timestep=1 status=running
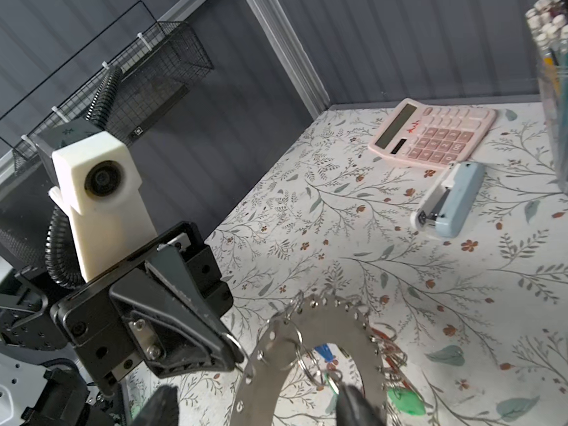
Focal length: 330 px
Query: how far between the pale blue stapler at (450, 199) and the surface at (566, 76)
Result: 157mm
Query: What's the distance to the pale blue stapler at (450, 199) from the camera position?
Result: 414mm
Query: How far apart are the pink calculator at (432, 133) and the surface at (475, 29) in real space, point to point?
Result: 154mm
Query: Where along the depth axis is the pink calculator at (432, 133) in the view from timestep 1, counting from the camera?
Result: 525mm
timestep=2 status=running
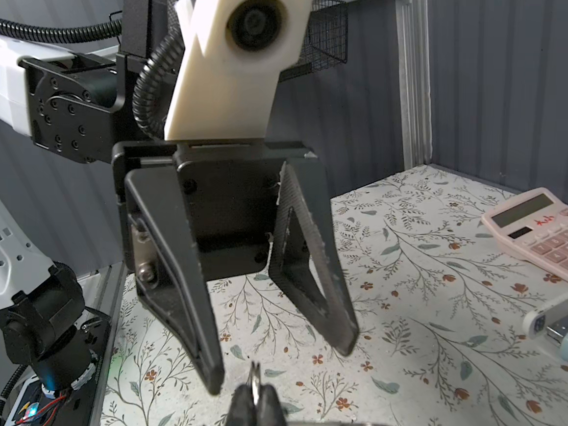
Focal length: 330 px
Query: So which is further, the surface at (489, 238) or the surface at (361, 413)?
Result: the surface at (489, 238)
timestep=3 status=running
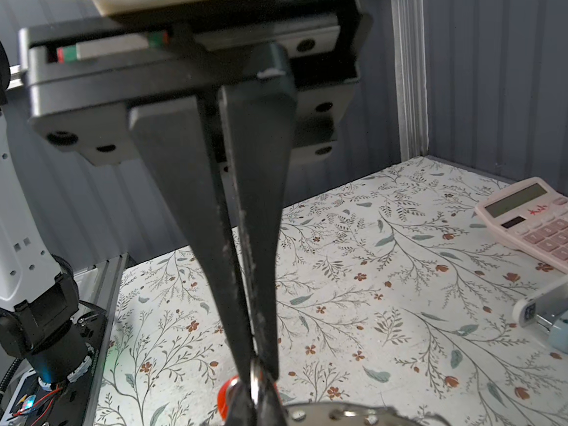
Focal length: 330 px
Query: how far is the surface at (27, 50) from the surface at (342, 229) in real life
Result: 549mm
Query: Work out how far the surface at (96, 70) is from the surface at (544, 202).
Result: 575mm
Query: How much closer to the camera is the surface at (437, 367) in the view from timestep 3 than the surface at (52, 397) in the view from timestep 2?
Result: 53mm
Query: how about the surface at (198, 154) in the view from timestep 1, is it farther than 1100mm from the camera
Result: no
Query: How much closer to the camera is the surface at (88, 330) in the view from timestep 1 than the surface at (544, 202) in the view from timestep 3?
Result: 316mm
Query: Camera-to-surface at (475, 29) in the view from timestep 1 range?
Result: 517mm
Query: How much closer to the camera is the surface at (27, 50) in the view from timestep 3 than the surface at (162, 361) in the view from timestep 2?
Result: 346mm
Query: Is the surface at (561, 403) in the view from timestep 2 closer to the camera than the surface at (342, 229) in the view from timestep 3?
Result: yes
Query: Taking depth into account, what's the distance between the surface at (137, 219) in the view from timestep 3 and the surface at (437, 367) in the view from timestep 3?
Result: 610mm
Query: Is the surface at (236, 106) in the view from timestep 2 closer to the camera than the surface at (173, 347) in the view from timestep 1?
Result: yes
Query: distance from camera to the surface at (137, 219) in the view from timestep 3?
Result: 702mm
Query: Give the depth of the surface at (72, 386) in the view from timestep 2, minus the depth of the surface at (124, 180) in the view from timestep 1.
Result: 230mm
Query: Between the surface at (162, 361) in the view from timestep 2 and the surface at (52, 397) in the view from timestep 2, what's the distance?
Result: 140mm
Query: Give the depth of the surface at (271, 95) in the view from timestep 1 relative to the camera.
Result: 853mm
